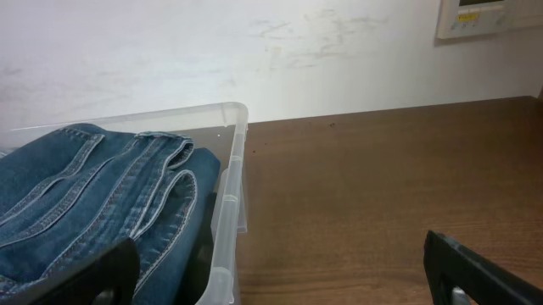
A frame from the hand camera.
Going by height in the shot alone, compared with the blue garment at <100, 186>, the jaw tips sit lower.
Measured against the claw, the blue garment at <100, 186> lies left.
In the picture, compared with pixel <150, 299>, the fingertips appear higher.
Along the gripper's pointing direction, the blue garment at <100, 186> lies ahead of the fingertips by 14cm.
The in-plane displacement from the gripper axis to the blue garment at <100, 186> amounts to 15cm to the left and 6cm down.
